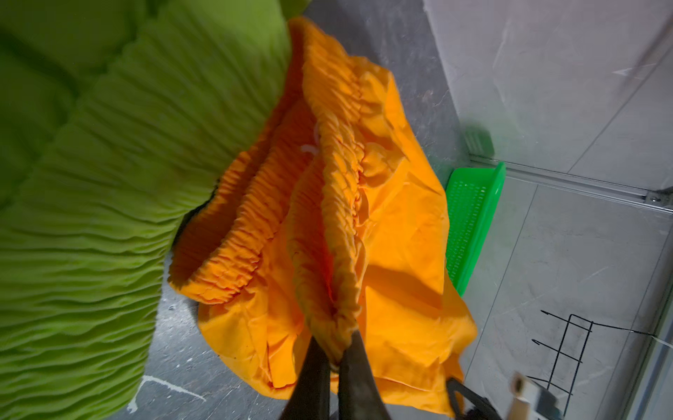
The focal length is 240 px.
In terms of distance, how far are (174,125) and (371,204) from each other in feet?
0.397

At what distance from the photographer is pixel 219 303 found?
12.3cm

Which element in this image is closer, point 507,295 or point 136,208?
point 136,208

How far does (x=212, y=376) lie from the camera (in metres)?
0.189

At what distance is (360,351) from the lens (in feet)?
0.246

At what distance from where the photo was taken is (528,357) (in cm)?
63.6

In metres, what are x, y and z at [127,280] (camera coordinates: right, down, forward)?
(-0.074, 0.027, 0.084)

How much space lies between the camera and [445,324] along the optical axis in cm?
30.9

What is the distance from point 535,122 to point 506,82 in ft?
0.467

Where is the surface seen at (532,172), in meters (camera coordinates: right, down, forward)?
(0.565, -0.075, 0.678)

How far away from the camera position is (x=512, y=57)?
1.088 ft

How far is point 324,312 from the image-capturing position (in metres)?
0.084

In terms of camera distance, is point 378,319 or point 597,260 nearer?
point 378,319

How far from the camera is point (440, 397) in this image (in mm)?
367

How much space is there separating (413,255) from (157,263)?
0.813 feet

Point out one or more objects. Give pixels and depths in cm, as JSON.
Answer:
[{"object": "orange shorts", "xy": [393, 237], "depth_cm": 25.9}, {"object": "green basket", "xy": [470, 224], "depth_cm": 51.5}, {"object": "lime green shorts", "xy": [92, 182], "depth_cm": 6.7}]

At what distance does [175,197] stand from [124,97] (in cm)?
3.3

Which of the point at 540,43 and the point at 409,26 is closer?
the point at 409,26
